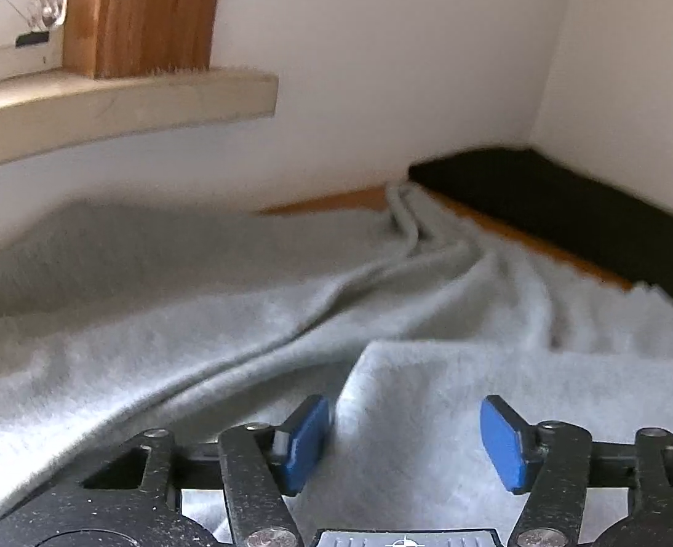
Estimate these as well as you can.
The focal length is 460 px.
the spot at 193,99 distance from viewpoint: 24.1 cm
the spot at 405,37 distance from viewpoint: 38.4 cm
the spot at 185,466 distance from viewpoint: 9.0 cm
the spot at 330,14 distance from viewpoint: 31.5 cm
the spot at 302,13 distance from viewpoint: 29.6 cm
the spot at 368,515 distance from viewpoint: 13.0 cm
